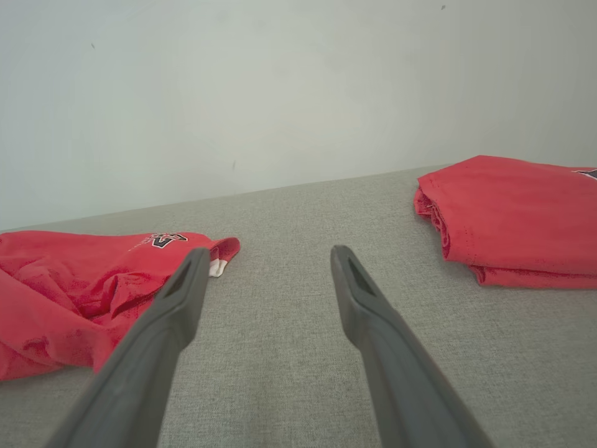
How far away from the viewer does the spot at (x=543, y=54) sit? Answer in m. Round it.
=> I'd say 0.55 m.
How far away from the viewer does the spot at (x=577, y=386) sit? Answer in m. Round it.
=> I'd say 0.16 m.
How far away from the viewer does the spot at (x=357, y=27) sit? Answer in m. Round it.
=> I'd say 0.52 m.
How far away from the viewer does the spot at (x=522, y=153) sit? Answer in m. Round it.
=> I'd say 0.62 m.
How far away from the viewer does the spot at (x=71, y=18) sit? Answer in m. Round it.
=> I'd say 0.49 m.
